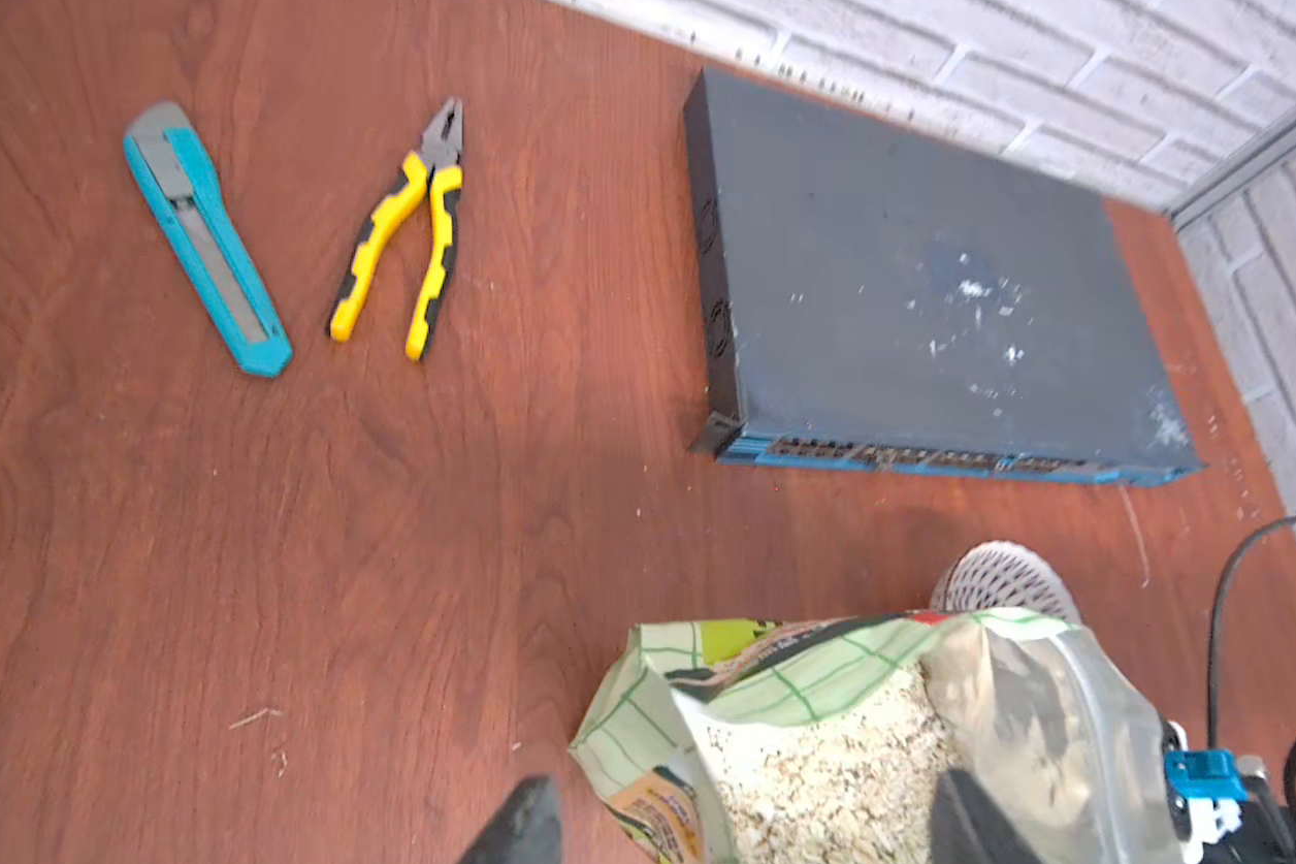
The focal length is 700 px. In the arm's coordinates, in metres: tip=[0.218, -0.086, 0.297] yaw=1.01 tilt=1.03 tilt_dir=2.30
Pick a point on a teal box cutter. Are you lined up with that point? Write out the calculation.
Teal box cutter: at (171, 165)
Spot straight below the gripper: (491, 807)
Offset right in the image ≈ -0.209 m
Offset up in the image ≈ 0.276 m
Image right, in the arm's axes = (cos(yaw), sin(yaw)) = (cos(1.01), sin(1.01)) = (0.532, 0.847)
Image up, in the arm's axes = (-sin(yaw), cos(yaw)) = (-0.847, 0.532)
Move = offset right · image right + offset up · image up = -0.209 · (0.532, 0.847) + 0.276 · (-0.847, 0.532) = (-0.345, -0.030) m
Goal = tip + move = (0.218, -0.086) + (-0.345, -0.030) = (-0.127, -0.116) m
Distance to move = √((-0.345)² + (-0.030)²) = 0.346 m
Lined up (within 0.02 m)? 0.346 ≥ 0.02, so no
